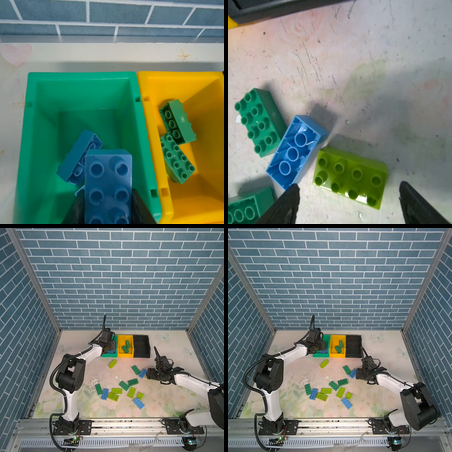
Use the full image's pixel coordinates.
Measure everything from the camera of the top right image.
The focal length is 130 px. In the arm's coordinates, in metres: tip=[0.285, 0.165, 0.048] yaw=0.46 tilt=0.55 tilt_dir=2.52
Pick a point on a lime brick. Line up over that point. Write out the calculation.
Lime brick: pixel (349, 177)
Where the gripper would land: (351, 179)
Error right in the picture ≈ -0.002 m
Error up in the picture ≈ 0.001 m
Picture right, in the arm's axes = (cos(yaw), sin(yaw)) = (cos(0.46), sin(0.46)) = (0.896, 0.444)
Picture up, in the arm's axes = (-sin(yaw), cos(yaw)) = (-0.444, 0.896)
Move = error right · picture right + error up · picture up = -0.002 · (0.896, 0.444) + 0.001 · (-0.444, 0.896) = (-0.002, 0.000) m
Goal = tip + move = (0.285, 0.165) + (-0.002, 0.000) = (0.283, 0.165) m
Length of the move = √((-0.002)² + 0.000²) = 0.002 m
Lined up before the move (within 0.02 m)? 0.002 < 0.02, so yes
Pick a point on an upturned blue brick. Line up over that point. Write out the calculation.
Upturned blue brick: pixel (296, 151)
Where the gripper would land: (351, 179)
Error right in the picture ≈ -0.059 m
Error up in the picture ≈ 0.018 m
Picture right, in the arm's axes = (cos(yaw), sin(yaw)) = (cos(0.46), sin(0.46)) = (0.896, 0.444)
Picture up, in the arm's axes = (-sin(yaw), cos(yaw)) = (-0.444, 0.896)
Move = error right · picture right + error up · picture up = -0.059 · (0.896, 0.444) + 0.018 · (-0.444, 0.896) = (-0.061, -0.010) m
Goal = tip + move = (0.285, 0.165) + (-0.061, -0.010) = (0.224, 0.155) m
Length of the move = √((-0.061)² + (-0.010)²) = 0.062 m
Lined up before the move (within 0.02 m)? 0.062 ≥ 0.02, so no
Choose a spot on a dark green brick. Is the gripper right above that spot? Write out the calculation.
Dark green brick: pixel (260, 122)
Where the gripper would land: (351, 179)
Error right in the picture ≈ -0.094 m
Error up in the picture ≈ 0.047 m
Picture right, in the arm's axes = (cos(yaw), sin(yaw)) = (cos(0.46), sin(0.46)) = (0.896, 0.444)
Picture up, in the arm's axes = (-sin(yaw), cos(yaw)) = (-0.444, 0.896)
Move = error right · picture right + error up · picture up = -0.094 · (0.896, 0.444) + 0.047 · (-0.444, 0.896) = (-0.105, 0.000) m
Goal = tip + move = (0.285, 0.165) + (-0.105, 0.000) = (0.180, 0.165) m
Length of the move = √((-0.105)² + 0.000²) = 0.105 m
Lined up (within 0.02 m)? 0.105 ≥ 0.02, so no
